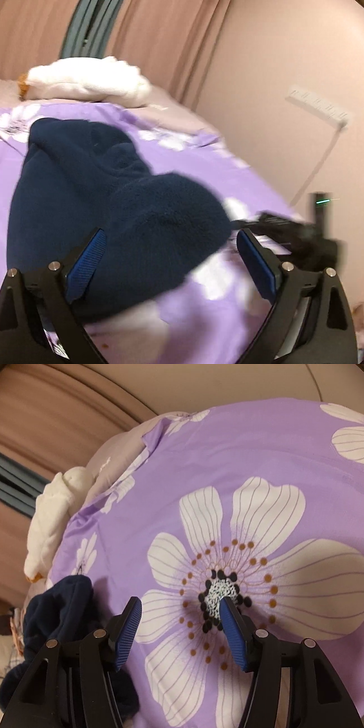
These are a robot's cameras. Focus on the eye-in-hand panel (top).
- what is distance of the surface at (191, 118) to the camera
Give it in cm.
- Roughly 68.7 cm.
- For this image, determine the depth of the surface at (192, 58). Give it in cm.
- Roughly 114.8 cm.
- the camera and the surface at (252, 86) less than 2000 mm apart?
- Yes.
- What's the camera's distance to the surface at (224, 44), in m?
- Roughly 1.133 m.
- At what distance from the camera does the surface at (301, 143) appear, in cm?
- Roughly 81.1 cm.
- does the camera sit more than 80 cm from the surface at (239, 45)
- Yes.
